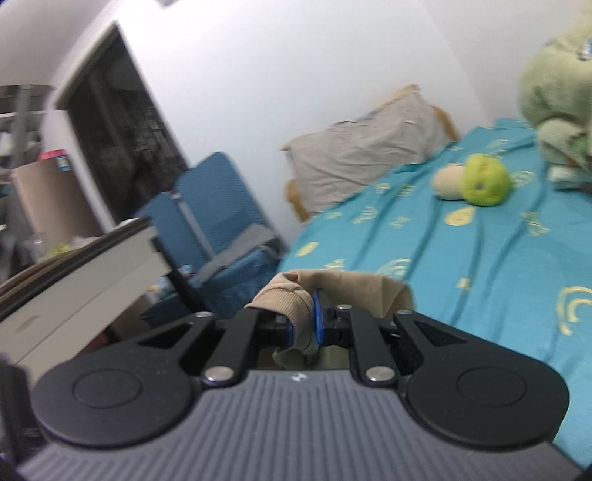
Of the spot at x=377, y=221 and the spot at x=484, y=102, the camera is closer to the spot at x=377, y=221.
The spot at x=324, y=246 is at a depth of 789 millimetres.
In this photo, of the spot at x=371, y=9 and the spot at x=87, y=225, the one closer to the camera is the spot at x=371, y=9.
The spot at x=152, y=307 sits 1195 millimetres from the camera.
A string stretched from the spot at x=324, y=246 to the spot at x=266, y=7 would measure 1302 millimetres.
